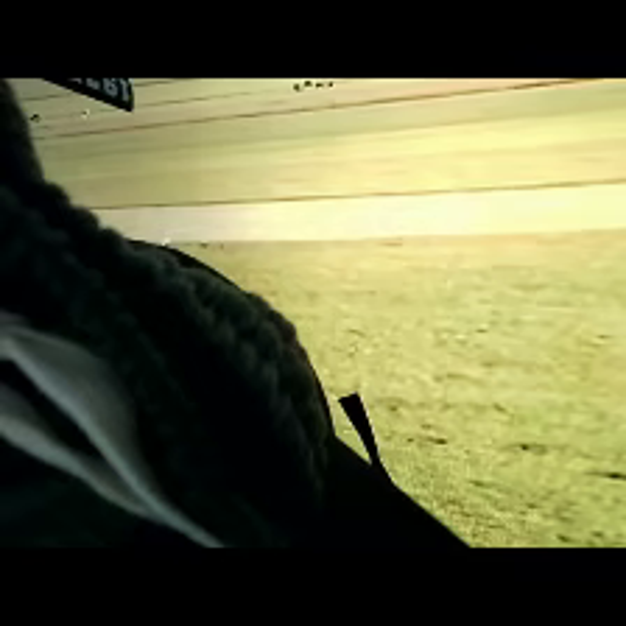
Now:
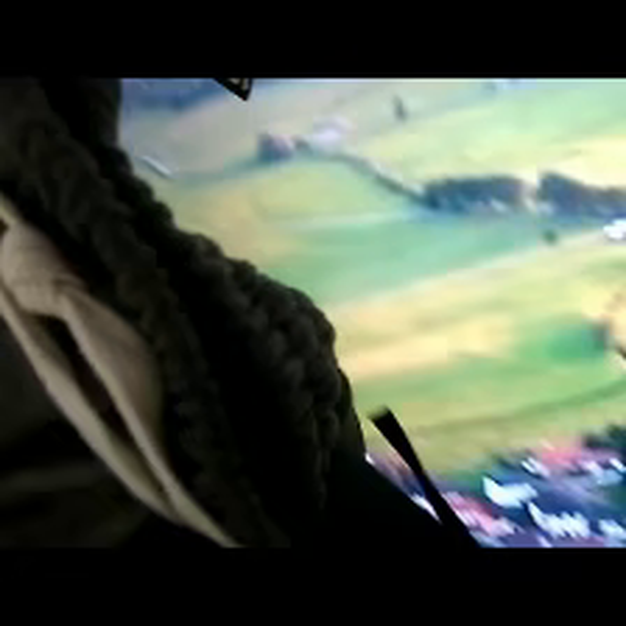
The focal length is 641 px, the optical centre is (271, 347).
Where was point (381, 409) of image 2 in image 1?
[348, 396]
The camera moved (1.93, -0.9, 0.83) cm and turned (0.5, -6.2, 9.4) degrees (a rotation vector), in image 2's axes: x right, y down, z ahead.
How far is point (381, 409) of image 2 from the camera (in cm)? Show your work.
Match in image 1: (348, 396)
Lens distortion: small
With the camera's turn undone = (348, 396) rotated by (-0.5, 6.2, -9.4) degrees = (427, 383)
Shift in x = 427 − 381 = 46 px
Pixels from centre = 427 − 271 = 156 px
Depth = (focal length × move right − pixels from centre × move ahead) ÷ shift = (641 × 1.93 − 156 × 0.83) ÷ 46 = (1237.13 − 129.48) ÷ 46 = 1107.65 ÷ 46 = 24.1 cm
